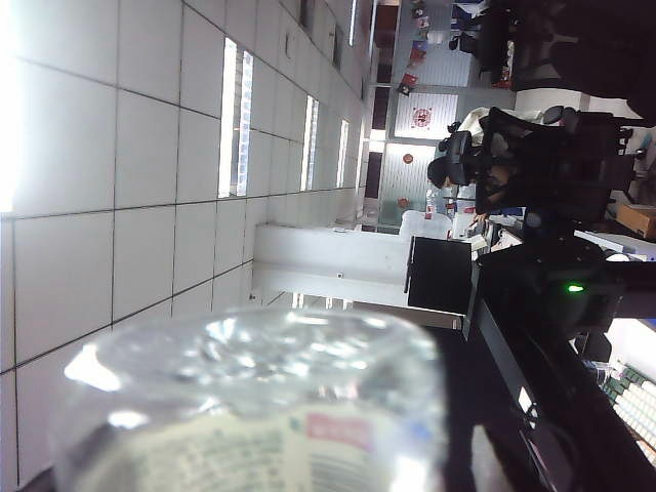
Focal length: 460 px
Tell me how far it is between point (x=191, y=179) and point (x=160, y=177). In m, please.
Around 0.315 meters

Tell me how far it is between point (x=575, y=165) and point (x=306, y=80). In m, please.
Around 3.108 meters

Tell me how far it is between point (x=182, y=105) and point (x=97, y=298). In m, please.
Around 1.201 meters

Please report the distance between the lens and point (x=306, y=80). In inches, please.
Around 189.1 inches

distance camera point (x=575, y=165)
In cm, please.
Around 244.5 centimeters

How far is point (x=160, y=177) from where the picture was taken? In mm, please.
Around 2568 millimeters

